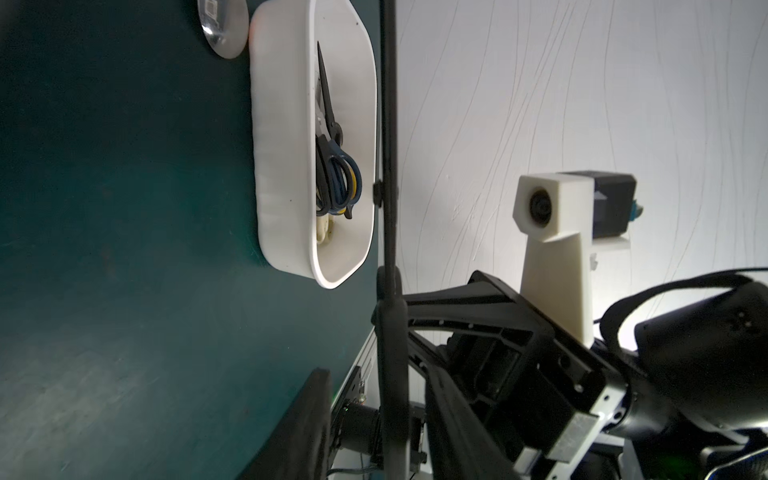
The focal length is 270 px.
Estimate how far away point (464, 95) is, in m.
0.571
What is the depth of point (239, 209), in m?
0.215
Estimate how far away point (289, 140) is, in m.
0.198
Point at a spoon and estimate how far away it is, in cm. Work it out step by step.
Pixel: (220, 31)
Endpoints: (202, 29), (248, 29)
Apparent size = 248 - 202 = 46 px
True size ~ 3.3 cm
Distance from the camera = focal length * true size / apparent size = 270 * 3.3 / 46 = 19.4 cm
